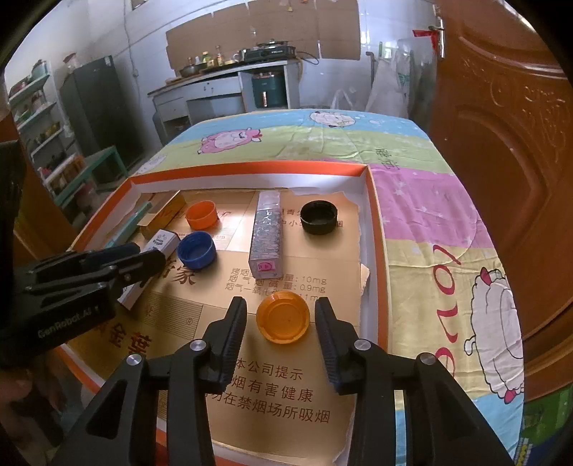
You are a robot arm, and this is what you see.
Q: What's the distance from my viewpoint to pixel (348,408)?
A: 92 mm
Q: What's the spatial distance between pixel (139,121) and pixel (123,178)?
A: 807 mm
Q: What is the depth value of pixel (370,75)?
A: 1291 mm
Q: Which is nearest the camera out of pixel (283,219) and pixel (123,178)?
A: Pixel (283,219)
Q: Is the camera closer to pixel (139,121) than to pixel (327,400)?
A: No
